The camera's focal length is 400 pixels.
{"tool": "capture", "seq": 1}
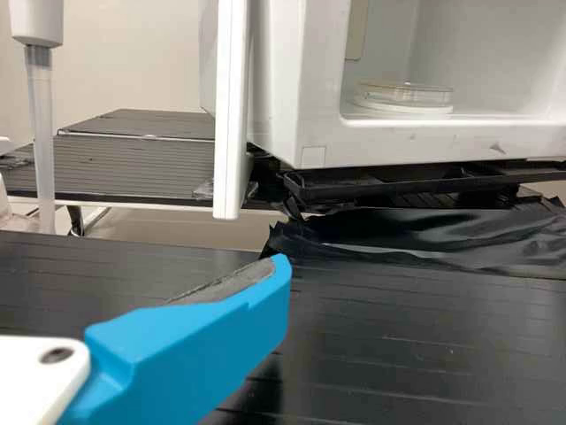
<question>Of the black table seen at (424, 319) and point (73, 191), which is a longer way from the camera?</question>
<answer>Point (73, 191)</answer>
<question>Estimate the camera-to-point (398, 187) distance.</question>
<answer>32.3 centimetres</answer>
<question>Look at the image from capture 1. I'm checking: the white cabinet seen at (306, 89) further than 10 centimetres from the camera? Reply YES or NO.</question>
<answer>YES</answer>
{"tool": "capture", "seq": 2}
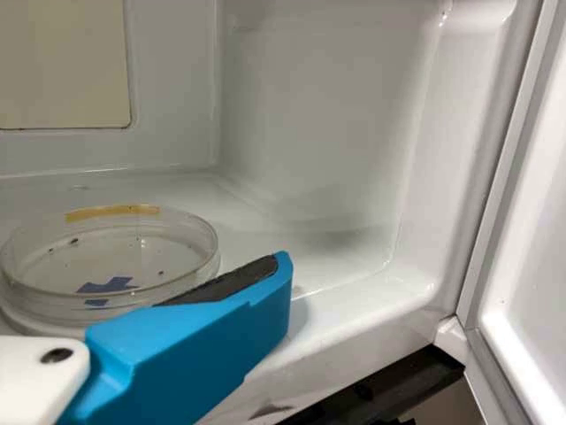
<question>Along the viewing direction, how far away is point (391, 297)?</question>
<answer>20.6 centimetres</answer>
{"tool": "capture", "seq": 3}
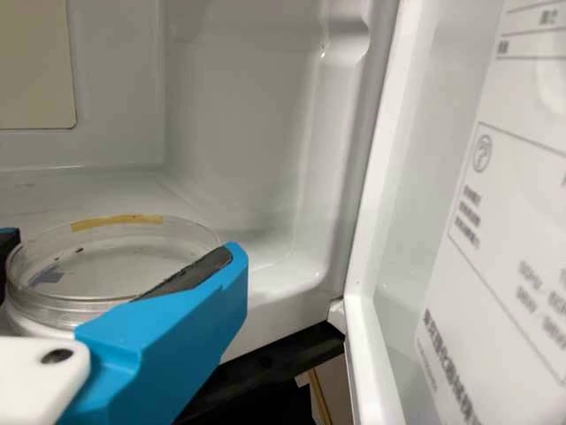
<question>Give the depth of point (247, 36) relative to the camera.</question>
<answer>28.2 centimetres</answer>
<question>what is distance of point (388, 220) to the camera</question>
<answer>19.7 centimetres</answer>
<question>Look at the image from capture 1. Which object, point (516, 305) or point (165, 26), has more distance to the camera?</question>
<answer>Point (165, 26)</answer>
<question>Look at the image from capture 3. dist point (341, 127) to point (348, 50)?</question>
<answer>4.0 centimetres</answer>
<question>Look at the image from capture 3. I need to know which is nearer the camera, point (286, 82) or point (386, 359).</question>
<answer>Point (386, 359)</answer>
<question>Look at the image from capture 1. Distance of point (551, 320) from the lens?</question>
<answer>21.9 centimetres</answer>
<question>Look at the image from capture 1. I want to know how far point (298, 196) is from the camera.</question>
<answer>28.5 centimetres</answer>
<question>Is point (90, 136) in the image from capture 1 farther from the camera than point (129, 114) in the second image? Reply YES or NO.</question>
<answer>YES</answer>
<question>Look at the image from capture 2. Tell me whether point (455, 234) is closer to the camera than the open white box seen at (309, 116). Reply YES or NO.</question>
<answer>YES</answer>
